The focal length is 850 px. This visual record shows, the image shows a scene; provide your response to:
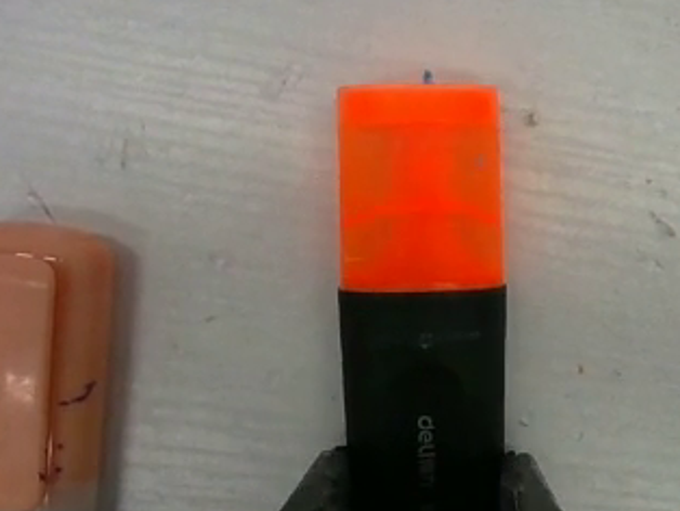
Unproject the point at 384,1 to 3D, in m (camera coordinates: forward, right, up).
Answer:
(0.148, 0.008, 0.043)

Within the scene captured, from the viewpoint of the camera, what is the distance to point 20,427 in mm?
139

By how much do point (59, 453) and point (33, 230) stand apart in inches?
1.40

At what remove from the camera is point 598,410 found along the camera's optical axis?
145mm

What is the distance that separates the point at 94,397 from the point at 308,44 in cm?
6.9

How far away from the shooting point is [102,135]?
0.504ft

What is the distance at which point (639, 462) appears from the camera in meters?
0.144

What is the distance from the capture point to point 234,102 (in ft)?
0.496

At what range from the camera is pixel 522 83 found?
0.478 ft

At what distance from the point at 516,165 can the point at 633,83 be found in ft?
0.082

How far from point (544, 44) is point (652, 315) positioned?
51 mm

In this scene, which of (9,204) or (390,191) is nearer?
(390,191)

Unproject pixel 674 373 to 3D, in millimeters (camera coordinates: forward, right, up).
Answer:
(143, 60, -21)

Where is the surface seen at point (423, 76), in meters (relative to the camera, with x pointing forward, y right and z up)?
(0.148, 0.015, 0.030)

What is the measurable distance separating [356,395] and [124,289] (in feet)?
0.150

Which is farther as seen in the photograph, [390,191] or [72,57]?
[72,57]

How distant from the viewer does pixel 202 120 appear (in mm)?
152

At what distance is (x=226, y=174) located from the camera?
152mm

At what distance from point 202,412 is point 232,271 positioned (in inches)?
1.00

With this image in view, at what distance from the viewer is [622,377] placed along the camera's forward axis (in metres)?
0.145
